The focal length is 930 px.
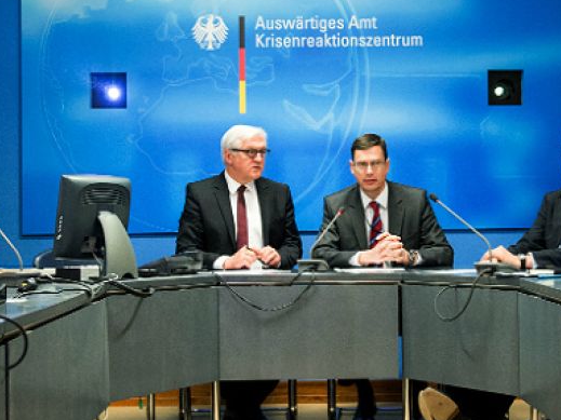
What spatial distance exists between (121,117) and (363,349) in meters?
2.07

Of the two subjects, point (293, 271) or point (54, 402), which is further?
point (293, 271)

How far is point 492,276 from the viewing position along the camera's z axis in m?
3.42

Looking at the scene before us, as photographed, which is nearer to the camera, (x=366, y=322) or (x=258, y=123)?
(x=366, y=322)

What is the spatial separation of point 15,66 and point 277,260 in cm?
196

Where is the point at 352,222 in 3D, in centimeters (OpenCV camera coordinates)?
(35, 6, 450)

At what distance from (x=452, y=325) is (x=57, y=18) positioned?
2.84 meters

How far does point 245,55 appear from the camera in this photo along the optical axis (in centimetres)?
515

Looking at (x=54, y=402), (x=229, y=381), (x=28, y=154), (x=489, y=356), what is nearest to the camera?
(x=54, y=402)

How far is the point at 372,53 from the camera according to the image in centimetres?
517

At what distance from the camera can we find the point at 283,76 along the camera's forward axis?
515 centimetres

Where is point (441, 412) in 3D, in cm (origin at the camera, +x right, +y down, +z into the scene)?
(64, 81, 368)

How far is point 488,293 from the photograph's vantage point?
11.2 feet

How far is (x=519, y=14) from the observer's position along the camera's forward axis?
203 inches

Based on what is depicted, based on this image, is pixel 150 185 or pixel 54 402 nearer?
pixel 54 402

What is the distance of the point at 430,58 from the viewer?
203 inches

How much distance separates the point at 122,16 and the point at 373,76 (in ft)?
4.63

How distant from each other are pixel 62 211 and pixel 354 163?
5.32 ft

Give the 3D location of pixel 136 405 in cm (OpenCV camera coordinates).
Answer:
(-78, 106, 504)

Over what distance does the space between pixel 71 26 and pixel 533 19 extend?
2.54 metres

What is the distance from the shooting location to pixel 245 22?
5.15m

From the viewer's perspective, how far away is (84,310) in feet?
9.32

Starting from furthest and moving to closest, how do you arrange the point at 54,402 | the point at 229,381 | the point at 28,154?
1. the point at 28,154
2. the point at 229,381
3. the point at 54,402
